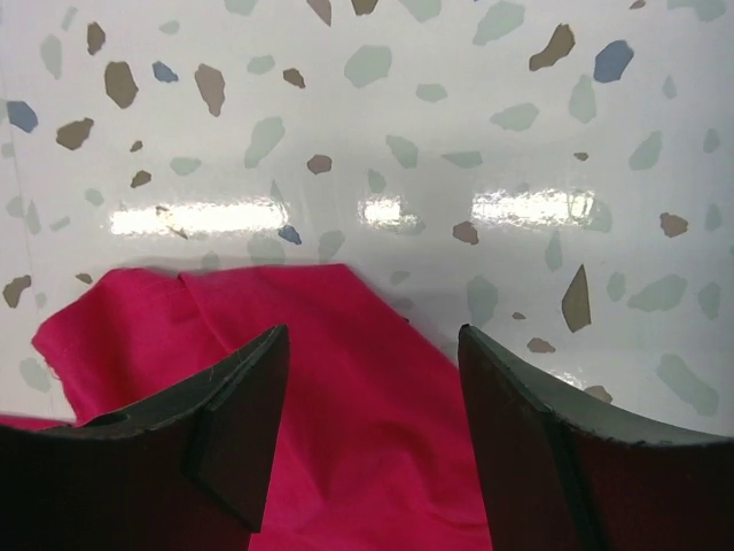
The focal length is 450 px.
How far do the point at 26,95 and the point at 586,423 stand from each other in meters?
0.25

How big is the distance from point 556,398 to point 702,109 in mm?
144

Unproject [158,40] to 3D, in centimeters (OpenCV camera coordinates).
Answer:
(-9.0, -10.0, 18.4)

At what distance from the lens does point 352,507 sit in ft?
0.65

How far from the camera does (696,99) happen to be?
165 millimetres

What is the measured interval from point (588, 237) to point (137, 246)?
0.19 m

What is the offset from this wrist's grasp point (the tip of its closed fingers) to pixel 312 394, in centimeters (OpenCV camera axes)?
(-2.5, 2.8, 3.6)

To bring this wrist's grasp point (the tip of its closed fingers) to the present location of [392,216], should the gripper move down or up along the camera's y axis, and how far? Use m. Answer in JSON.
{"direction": "up", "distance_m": 0.045}

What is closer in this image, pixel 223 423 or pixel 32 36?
pixel 223 423

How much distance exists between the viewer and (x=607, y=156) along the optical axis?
172 mm

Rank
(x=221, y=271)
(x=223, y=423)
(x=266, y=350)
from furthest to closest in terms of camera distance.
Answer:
1. (x=221, y=271)
2. (x=266, y=350)
3. (x=223, y=423)

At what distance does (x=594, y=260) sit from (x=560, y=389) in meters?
0.10

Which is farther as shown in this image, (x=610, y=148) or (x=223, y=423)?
(x=610, y=148)

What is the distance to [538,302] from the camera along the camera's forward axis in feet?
0.60

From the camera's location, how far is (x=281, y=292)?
7.30 inches

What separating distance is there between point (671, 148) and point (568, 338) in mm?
82

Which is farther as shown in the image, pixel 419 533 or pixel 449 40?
pixel 419 533

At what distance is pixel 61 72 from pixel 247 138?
0.09m

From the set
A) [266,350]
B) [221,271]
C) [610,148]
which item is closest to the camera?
[266,350]

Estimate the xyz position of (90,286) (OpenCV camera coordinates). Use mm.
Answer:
(-132, 2, 206)

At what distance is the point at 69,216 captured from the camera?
0.661 feet

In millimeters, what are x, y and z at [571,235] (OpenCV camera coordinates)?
(77, -19, 178)

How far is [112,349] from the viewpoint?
0.19 m

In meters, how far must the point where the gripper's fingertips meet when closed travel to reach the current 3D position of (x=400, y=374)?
0.05

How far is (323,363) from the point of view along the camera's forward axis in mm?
185

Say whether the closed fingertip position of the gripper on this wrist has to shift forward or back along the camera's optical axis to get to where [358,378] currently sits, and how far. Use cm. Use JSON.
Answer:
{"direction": "forward", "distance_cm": 3.8}

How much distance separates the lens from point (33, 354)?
21.6 cm
